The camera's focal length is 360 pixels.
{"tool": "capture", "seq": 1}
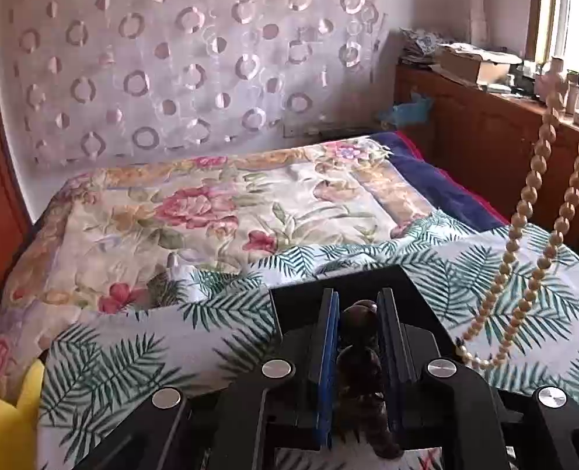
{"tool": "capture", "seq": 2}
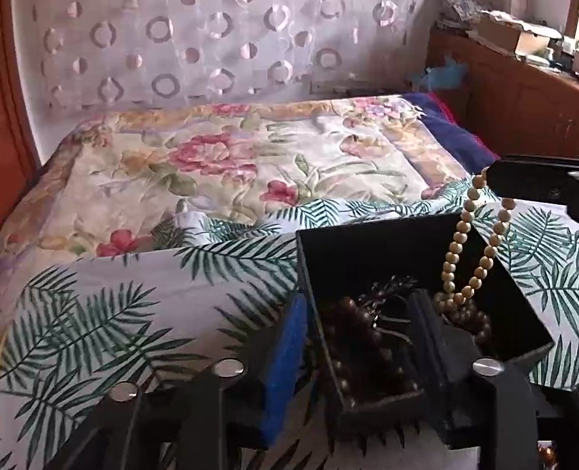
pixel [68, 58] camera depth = 1.53m.
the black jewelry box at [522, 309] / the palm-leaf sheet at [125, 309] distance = 0.28m.
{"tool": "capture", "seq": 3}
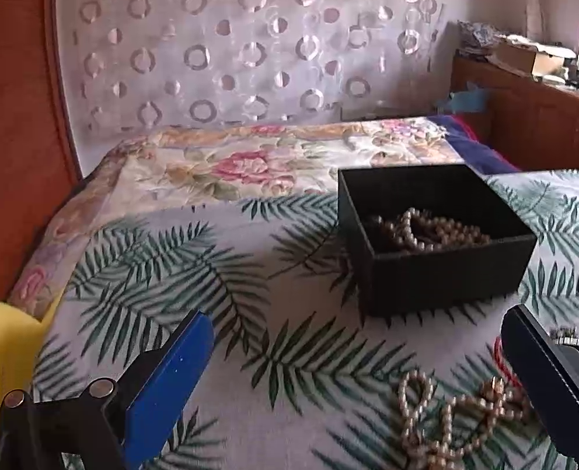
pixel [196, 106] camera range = 1.96m.
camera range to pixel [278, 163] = 1.16m.
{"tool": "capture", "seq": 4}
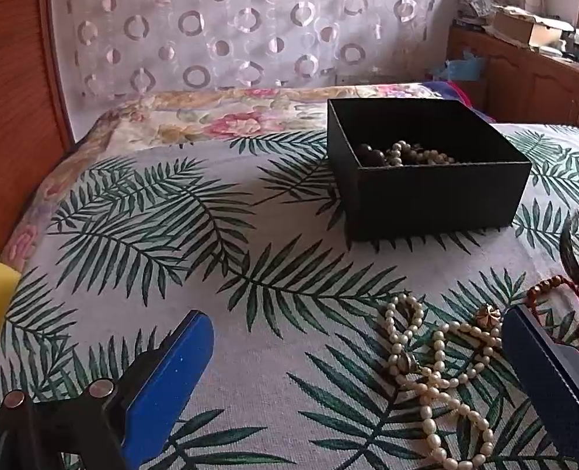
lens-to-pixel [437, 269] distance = 0.21m.
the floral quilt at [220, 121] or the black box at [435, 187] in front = The black box.
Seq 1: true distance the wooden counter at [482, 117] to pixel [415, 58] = 0.70m.
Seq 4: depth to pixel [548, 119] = 1.27m.
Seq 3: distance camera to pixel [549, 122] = 1.29m.
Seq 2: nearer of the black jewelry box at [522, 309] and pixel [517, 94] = The black jewelry box at [522, 309].
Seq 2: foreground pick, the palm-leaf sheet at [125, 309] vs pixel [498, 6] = The palm-leaf sheet at [125, 309].
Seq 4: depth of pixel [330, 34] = 1.85m.
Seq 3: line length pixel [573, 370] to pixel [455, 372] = 0.15m.
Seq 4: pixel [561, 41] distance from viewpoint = 1.24m.
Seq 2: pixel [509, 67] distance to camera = 1.32m.
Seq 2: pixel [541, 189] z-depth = 0.13m.
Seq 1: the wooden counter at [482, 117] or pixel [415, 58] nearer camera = The wooden counter at [482, 117].
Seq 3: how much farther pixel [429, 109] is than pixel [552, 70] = 0.78m.
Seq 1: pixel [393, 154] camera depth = 1.36m.
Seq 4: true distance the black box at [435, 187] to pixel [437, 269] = 0.05m.
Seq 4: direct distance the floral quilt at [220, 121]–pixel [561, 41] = 1.71m.
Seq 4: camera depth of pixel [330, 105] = 0.29m.
